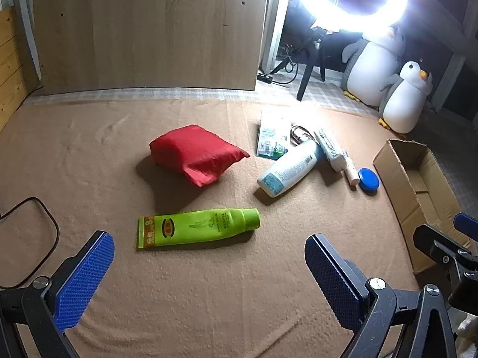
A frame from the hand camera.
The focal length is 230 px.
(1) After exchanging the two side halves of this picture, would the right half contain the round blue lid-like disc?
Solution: no
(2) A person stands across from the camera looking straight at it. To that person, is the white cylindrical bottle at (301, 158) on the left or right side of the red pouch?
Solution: left
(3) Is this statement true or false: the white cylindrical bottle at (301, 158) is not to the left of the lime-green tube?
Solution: true
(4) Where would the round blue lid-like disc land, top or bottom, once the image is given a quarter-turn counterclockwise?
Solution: top
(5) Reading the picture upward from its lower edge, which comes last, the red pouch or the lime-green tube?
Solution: the red pouch
